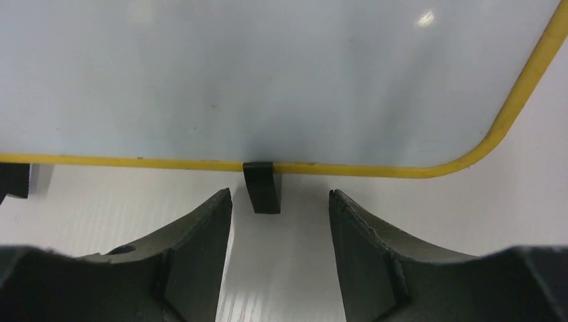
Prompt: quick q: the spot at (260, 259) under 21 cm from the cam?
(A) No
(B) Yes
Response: (B)

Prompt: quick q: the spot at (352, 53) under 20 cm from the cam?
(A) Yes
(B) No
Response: (A)

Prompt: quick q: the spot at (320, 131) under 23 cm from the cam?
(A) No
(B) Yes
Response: (B)

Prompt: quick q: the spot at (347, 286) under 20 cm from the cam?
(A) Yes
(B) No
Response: (A)

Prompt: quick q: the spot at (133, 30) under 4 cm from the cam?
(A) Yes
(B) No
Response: (B)

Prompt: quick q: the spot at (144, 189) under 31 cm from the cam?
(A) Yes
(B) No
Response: (A)

